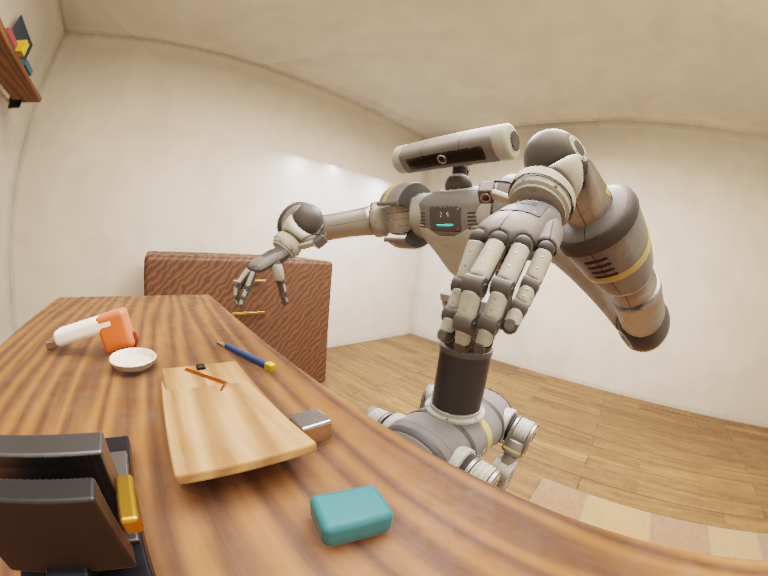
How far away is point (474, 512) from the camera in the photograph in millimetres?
250

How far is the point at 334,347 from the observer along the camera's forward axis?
10.303 ft

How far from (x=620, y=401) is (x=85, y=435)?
3161 mm

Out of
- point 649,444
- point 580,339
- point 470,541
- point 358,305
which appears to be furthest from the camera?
point 358,305

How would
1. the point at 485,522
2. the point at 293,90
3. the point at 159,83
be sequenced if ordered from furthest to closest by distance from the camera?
the point at 293,90 → the point at 159,83 → the point at 485,522

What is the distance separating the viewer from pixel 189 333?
709 mm

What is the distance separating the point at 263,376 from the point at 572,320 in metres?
2.904

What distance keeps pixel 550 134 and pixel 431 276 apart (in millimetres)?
3587

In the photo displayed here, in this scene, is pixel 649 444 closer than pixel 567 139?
No

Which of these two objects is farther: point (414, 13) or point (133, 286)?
point (133, 286)

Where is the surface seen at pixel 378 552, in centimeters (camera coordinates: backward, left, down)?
(-19.6, 0.5, 23.9)

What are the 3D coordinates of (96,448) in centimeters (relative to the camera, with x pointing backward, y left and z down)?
(-11.4, 19.6, 10.9)

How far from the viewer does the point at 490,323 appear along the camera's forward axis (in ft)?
0.552

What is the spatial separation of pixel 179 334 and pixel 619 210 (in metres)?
0.947

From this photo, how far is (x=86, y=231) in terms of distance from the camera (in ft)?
4.458

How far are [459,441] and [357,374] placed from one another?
72.20 inches

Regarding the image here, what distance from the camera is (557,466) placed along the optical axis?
1.270 meters

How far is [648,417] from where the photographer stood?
1.631 meters

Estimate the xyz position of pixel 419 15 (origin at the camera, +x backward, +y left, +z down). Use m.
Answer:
(-1.397, -0.237, -1.816)

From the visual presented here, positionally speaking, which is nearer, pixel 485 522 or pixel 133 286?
pixel 485 522

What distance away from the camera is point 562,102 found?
82.29 inches

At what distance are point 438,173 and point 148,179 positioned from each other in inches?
128.89

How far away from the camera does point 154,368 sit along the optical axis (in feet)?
1.527
